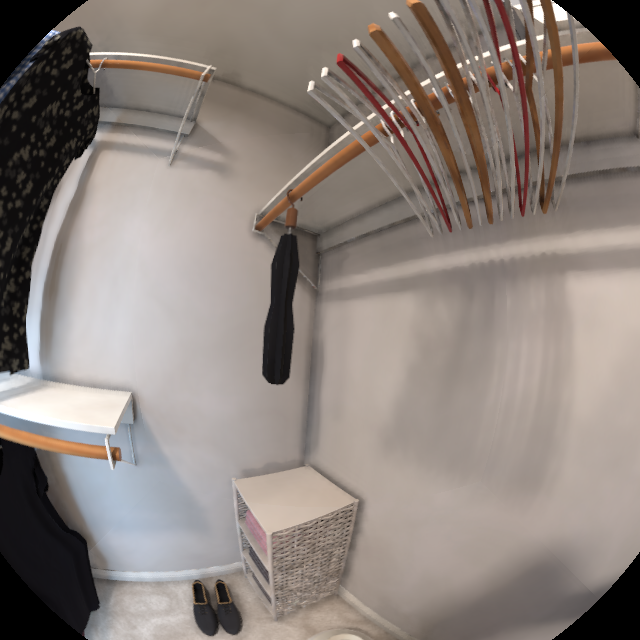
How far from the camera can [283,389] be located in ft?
2.93

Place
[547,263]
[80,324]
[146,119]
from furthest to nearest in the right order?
[146,119], [80,324], [547,263]

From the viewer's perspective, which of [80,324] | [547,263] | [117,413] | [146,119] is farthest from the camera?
[146,119]

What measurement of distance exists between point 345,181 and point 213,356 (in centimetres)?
69.2

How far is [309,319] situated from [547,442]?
894mm

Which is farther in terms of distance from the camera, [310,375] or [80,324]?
[310,375]

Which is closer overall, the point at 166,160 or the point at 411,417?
the point at 411,417

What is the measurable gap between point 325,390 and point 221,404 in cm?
38.7

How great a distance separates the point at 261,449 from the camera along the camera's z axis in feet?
2.70

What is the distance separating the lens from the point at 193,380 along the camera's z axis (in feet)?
2.28

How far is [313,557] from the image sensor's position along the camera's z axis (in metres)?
0.52

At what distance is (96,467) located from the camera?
0.44 metres

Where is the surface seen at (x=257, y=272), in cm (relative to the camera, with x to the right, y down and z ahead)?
(-23.0, -17.5, 84.4)

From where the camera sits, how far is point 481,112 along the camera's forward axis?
26.3 cm

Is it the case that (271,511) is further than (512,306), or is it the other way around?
(271,511)

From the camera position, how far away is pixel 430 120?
17.8cm

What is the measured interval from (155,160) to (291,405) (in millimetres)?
1100

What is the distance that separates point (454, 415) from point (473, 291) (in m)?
0.29

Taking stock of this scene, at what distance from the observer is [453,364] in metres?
0.49

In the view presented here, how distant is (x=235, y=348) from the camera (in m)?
0.79

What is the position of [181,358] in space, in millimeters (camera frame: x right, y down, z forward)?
(-449, 125, 677)

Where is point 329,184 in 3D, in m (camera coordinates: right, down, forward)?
(0.028, -0.402, 0.628)

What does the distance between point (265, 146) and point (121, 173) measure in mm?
625
